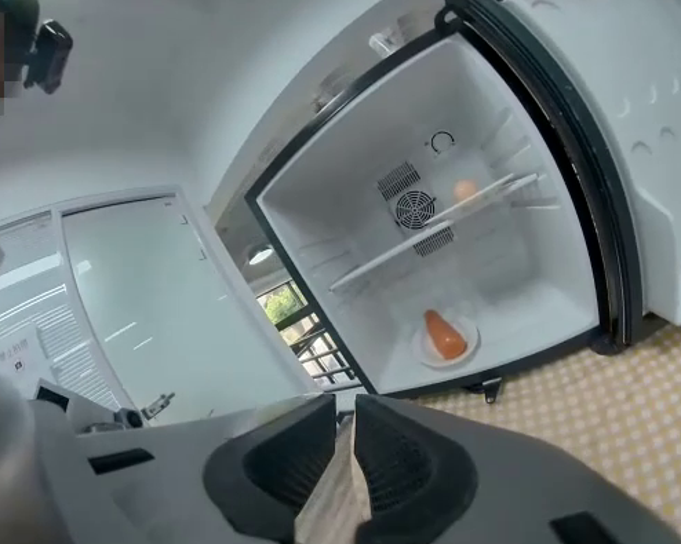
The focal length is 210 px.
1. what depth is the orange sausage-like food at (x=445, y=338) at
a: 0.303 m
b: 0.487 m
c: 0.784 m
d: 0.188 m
a
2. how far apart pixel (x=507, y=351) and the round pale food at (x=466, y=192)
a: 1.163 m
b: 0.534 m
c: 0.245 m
c
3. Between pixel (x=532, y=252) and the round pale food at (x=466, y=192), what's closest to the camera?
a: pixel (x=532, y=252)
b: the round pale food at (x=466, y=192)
b
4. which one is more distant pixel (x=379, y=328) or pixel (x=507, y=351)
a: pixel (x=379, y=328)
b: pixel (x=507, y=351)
a
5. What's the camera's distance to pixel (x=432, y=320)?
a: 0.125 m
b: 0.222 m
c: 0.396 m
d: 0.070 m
c
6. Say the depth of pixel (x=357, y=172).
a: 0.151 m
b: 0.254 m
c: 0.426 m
c
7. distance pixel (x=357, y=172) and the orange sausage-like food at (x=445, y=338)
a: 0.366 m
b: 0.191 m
a
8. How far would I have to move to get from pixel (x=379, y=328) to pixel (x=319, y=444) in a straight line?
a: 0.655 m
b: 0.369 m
b
